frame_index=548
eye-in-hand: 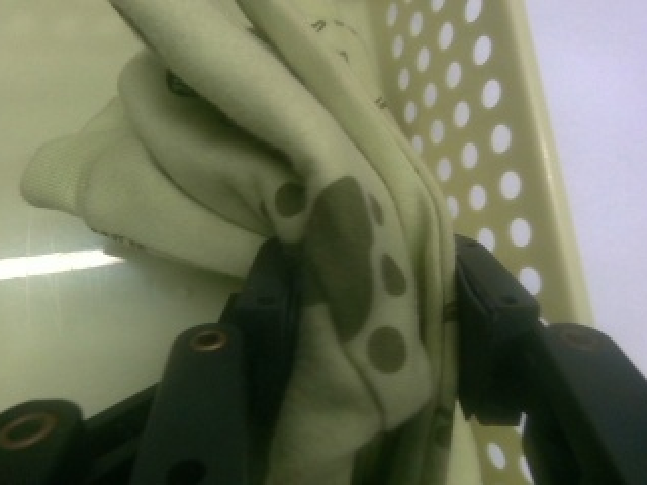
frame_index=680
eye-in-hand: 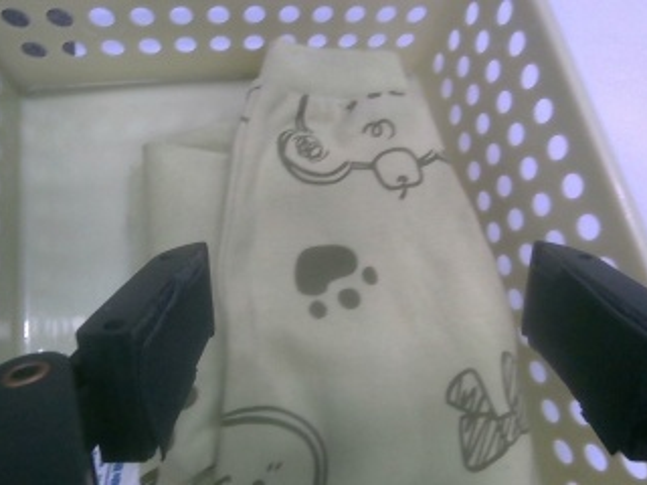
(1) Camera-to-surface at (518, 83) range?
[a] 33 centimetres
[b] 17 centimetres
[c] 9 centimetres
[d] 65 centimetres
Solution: b
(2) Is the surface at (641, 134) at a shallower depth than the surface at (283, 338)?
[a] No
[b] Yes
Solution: a
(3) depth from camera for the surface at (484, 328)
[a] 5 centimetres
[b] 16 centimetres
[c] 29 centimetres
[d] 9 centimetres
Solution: b
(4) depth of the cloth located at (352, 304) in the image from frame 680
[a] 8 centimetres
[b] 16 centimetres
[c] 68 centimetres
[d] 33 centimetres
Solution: b
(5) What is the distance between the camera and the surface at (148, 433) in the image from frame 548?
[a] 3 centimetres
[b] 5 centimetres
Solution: b
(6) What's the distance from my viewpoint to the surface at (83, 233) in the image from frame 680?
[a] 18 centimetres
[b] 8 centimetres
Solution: a
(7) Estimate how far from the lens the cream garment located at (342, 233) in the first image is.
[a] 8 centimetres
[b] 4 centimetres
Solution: a
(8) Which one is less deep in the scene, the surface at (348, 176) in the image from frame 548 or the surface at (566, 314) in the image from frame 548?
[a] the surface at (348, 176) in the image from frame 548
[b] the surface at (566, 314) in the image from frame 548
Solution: a
